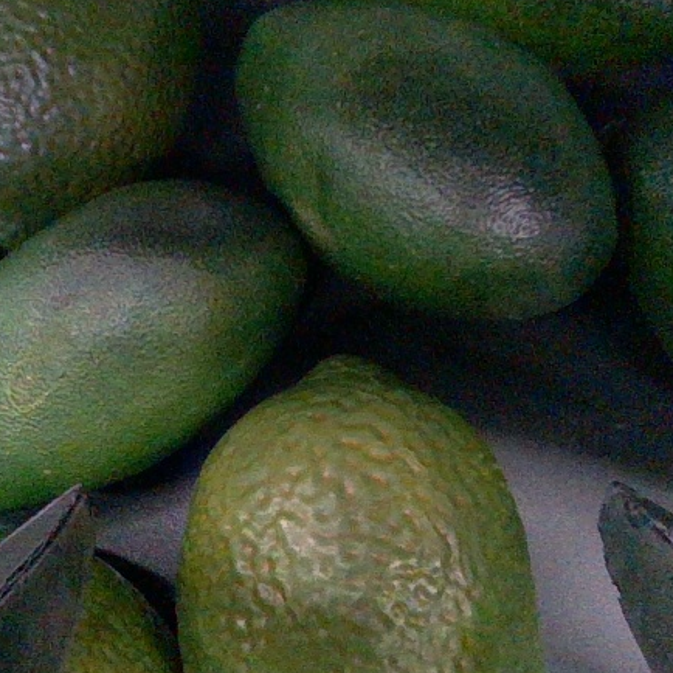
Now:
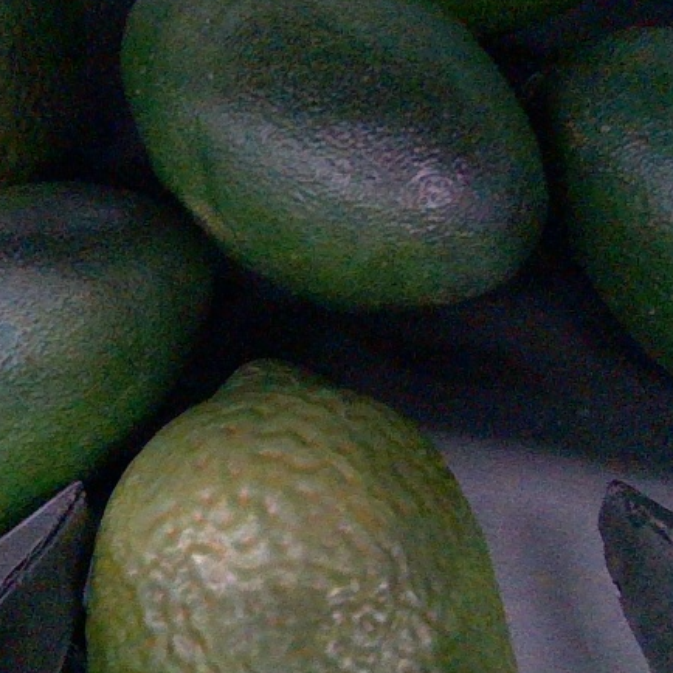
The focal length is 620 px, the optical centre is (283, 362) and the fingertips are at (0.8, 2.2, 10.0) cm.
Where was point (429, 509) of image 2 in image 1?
[481, 505]
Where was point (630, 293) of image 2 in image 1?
out of view
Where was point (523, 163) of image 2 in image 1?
[601, 205]
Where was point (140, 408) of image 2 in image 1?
[238, 386]
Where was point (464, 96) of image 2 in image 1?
[560, 146]
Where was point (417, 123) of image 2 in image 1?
[518, 165]
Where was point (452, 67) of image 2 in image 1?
[551, 119]
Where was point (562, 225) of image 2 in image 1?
[624, 261]
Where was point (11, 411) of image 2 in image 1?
[139, 380]
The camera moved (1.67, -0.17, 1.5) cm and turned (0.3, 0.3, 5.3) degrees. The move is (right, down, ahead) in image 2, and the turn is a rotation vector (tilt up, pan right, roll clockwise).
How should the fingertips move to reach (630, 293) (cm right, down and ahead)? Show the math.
Match in image 1: out of view, so can't triangulate
Estimated depth: about 10.4 cm
Right of the camera = (x - centre x) * depth / focal length = (630 - 283) * 10.4 / 620 = 5.8 cm
Down from the camera = (y - centre y) * depth / focal length = (293 - 362) * 10.4 / 620 = -1.2 cm
Offset = (right, down, depth) - fingertips = (5.8, -1.2, 10.4) - (0.8, 2.2, 10.0) = (5.0, -3.4, 0.4) cm
Is that point where the fingertips would close? no
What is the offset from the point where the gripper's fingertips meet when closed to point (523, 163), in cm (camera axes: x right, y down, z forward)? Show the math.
Match in image 1: (601, 205)
Lens distortion: small
Corrected for the turn = (601, 205) rotated by (-0.3, -0.3, -5.3) degrees = (581, 180)
Shift in x = 581 - 523 = 58 px
Pixels from centre = 581 - 283 = 298 px
Depth = (focal length * move right - pixels from centre * move ahead) / shift = (620 * 1.67 - 298 * 1.5) / 58 = (1035.4 - 447) / 58 = 588.4 / 58 = 10.1 cm
Right of the camera = (x - centre x) * depth / focal length = (523 - 283) * 10.1 / 620 = 3.9 cm
Down from the camera = (y - centre y) * depth / focal length = (163 - 362) * 10.1 / 620 = -3.2 cm
Offset = (right, down, depth) - fingertips = (3.9, -3.2, 10.1) - (0.8, 2.2, 10.0) = (3.1, -5.4, 0.1) cm
Is that point where the fingertips would close? no
